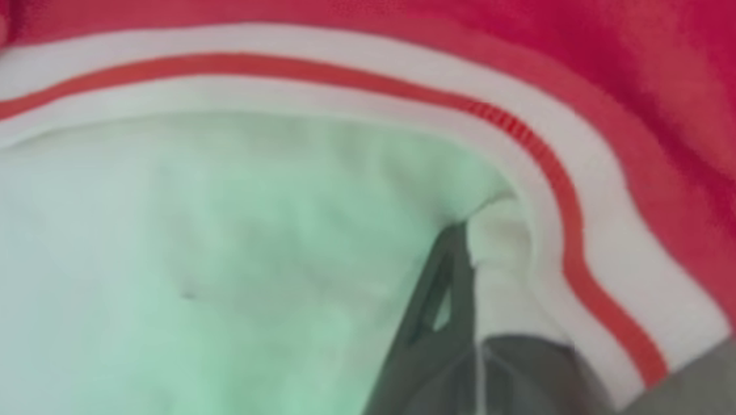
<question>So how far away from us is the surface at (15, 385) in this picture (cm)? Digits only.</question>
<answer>11.9</answer>
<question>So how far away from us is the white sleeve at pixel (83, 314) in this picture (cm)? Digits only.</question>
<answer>11.2</answer>
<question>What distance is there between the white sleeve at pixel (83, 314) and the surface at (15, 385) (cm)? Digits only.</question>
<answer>2.0</answer>
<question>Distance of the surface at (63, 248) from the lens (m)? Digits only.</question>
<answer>0.113</answer>
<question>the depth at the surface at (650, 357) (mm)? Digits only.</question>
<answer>77</answer>
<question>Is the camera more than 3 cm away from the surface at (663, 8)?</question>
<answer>Yep.</answer>
